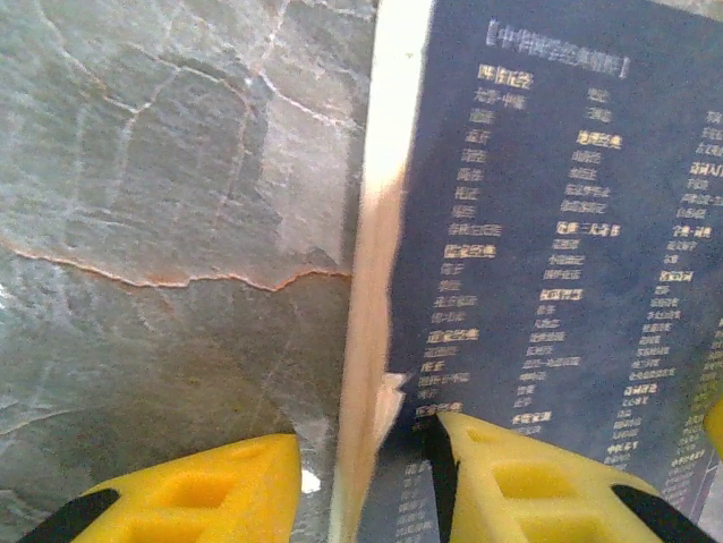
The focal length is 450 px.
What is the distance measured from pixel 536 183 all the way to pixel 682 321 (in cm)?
5.7

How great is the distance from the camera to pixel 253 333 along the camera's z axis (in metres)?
0.080

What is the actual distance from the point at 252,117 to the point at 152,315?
36 mm

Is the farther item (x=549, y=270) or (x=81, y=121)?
(x=549, y=270)

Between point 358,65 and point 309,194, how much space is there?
0.023 m

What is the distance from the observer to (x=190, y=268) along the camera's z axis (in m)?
0.072

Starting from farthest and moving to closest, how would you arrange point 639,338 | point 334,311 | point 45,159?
point 639,338 > point 334,311 > point 45,159

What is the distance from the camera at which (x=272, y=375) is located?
0.083 meters

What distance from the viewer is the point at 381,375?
0.281 ft

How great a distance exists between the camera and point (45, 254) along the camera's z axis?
0.064 metres

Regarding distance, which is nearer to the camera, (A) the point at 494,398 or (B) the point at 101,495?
(B) the point at 101,495

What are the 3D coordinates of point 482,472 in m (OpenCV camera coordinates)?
(0.018, 0.030, 0.066)

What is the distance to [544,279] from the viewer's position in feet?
0.303

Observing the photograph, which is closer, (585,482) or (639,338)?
(585,482)

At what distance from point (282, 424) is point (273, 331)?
0.020 m

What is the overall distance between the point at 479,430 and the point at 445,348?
1.6 centimetres

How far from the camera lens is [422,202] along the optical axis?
8.1cm

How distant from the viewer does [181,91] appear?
0.213 ft

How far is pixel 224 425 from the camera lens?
3.25 inches

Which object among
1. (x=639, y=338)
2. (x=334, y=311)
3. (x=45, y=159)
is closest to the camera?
(x=45, y=159)

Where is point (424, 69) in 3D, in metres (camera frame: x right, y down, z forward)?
(0.011, -0.034, 0.075)

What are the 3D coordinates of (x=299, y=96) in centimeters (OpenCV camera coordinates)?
(-1.0, -2.8, 7.1)

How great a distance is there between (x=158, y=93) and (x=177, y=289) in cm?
3.0
